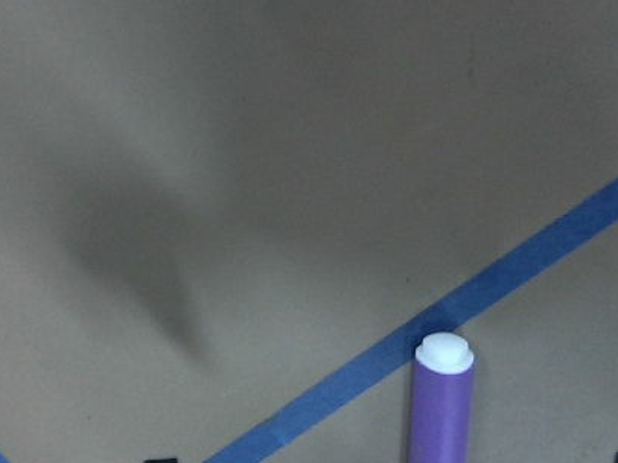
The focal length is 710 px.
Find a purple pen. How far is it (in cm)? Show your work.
Position in the image: (443, 358)
Endpoints: (409, 455), (465, 460)
Span in the image = √((465 - 409)² + (460 - 455)²) = 56 px
Physical span ≈ 1.5 cm
Distance = focal length · physical span / span in the image = 710 · 1.5 / 56 = 19.0 cm
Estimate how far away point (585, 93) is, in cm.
17.4
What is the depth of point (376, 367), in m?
0.194
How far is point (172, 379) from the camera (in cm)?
19.4
